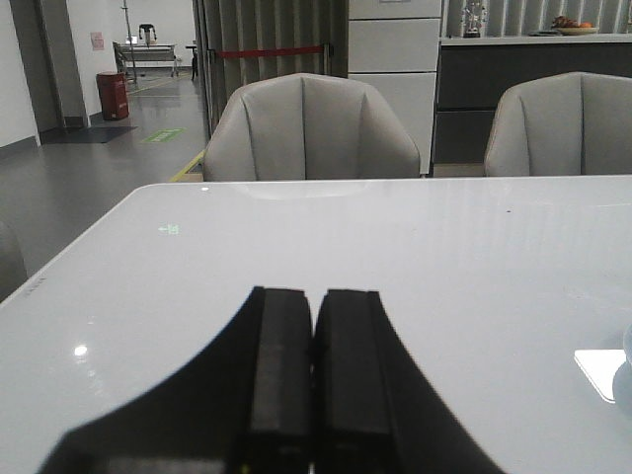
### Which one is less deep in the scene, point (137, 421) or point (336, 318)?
point (137, 421)

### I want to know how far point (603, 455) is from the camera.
314 mm

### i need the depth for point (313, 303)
496 mm

